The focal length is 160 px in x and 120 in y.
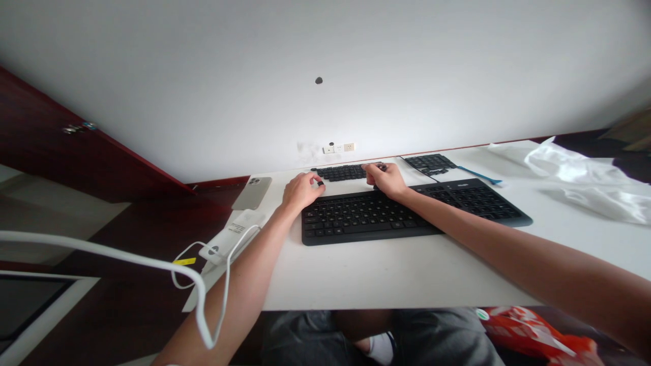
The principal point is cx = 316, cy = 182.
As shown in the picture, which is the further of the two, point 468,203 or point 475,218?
point 468,203

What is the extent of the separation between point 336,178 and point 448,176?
0.286 metres

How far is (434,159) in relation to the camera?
467 millimetres

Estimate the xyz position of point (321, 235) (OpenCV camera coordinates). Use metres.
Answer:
(0.010, 0.146, 0.326)

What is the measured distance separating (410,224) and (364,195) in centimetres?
12.6

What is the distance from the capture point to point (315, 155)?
1.420 meters

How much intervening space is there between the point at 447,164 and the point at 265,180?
21.48 inches

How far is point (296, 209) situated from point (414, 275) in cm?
25.0

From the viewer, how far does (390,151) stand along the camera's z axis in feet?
4.436

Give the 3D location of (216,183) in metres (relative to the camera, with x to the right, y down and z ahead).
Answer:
(-1.206, 0.026, 1.880)

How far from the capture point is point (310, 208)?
15.06 inches

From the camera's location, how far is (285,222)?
12.27 inches

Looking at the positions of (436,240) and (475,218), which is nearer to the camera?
(475,218)

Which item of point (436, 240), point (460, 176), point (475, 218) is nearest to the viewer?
point (475, 218)

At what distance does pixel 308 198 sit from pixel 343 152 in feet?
3.650

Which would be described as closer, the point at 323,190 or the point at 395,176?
the point at 395,176

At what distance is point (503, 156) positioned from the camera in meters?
0.414

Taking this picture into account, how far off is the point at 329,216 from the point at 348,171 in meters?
0.204

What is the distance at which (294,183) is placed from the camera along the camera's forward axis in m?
0.373

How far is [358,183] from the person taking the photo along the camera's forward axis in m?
0.440

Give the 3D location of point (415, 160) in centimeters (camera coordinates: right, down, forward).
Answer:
(29.5, -8.6, 47.3)

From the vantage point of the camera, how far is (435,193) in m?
0.359

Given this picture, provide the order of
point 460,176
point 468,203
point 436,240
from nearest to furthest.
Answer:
point 436,240
point 468,203
point 460,176
